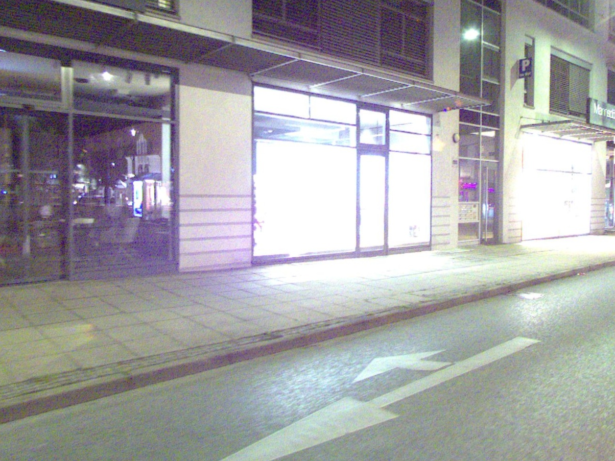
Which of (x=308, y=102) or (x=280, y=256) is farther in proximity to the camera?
(x=308, y=102)

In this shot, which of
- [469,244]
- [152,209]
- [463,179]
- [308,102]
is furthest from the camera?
[463,179]

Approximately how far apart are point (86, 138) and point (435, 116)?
391 inches

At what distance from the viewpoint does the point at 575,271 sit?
1109cm

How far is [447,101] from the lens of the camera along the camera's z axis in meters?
13.0

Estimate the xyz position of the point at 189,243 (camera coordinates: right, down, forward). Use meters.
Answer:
(-2.11, 0.22, 8.89)

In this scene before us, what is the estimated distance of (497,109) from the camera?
54.4 feet

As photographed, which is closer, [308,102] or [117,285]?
[117,285]

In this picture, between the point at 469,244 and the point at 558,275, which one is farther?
the point at 469,244

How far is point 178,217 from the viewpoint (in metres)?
8.65

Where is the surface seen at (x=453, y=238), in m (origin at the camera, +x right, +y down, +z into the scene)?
(4.06, 0.21, 14.66)

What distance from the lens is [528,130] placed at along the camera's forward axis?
691 inches

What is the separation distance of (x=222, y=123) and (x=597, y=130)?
1557 centimetres

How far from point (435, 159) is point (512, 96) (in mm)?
4613

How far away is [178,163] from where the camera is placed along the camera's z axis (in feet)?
28.4

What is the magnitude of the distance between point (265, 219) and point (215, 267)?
1703 mm

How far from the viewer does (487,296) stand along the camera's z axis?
8.23m

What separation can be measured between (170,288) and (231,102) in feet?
12.4

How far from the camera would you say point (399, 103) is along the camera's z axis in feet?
41.9

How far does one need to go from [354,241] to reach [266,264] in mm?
2794

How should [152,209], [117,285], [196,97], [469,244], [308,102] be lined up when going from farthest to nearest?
[469,244], [308,102], [152,209], [196,97], [117,285]

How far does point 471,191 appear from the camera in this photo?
57.5ft

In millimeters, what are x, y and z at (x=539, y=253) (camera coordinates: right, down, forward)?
(5840, 561, 13440)
